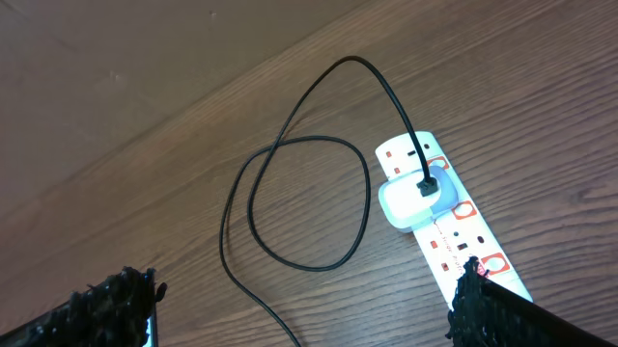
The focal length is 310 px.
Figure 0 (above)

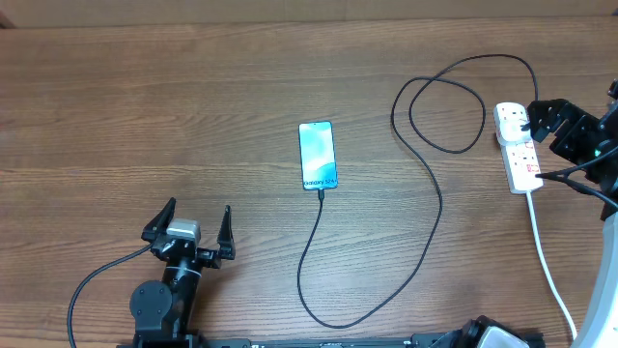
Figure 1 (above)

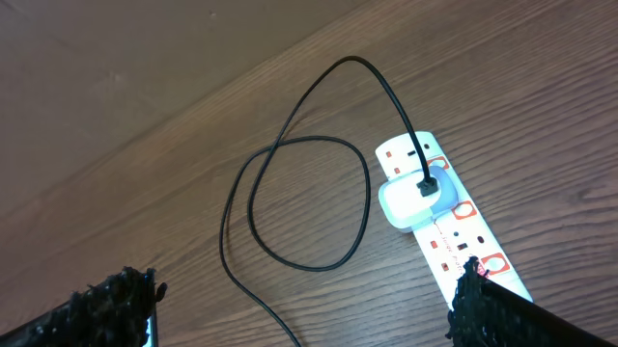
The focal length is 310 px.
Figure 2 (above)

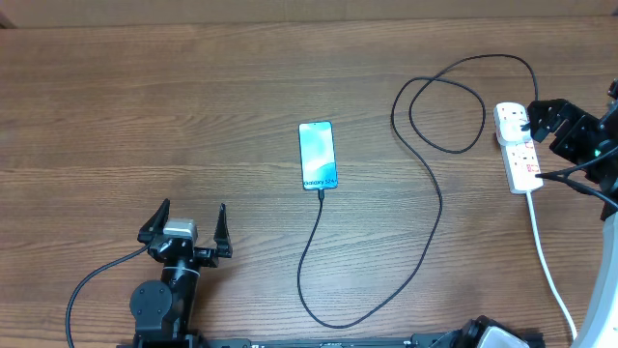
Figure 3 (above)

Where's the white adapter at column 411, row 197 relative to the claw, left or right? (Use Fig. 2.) right
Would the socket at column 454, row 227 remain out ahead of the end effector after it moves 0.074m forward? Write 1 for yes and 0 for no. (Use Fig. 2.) 1
